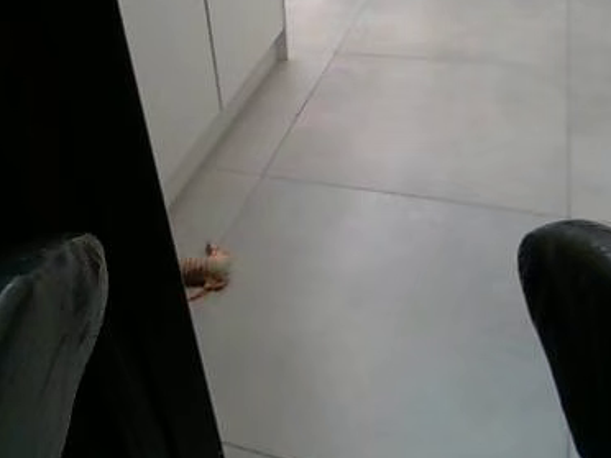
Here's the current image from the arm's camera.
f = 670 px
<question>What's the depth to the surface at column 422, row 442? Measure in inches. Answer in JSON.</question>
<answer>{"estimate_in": 34.6}</answer>
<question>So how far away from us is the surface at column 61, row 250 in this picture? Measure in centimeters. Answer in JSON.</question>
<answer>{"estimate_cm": 9.1}</answer>
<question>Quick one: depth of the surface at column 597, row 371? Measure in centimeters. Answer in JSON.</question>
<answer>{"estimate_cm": 8.2}</answer>
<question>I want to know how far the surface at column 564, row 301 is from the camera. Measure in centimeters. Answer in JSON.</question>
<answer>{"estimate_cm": 9.1}</answer>
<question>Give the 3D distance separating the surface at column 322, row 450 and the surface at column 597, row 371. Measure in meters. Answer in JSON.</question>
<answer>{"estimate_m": 0.836}</answer>
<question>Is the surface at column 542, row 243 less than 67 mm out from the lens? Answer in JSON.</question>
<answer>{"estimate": false}</answer>
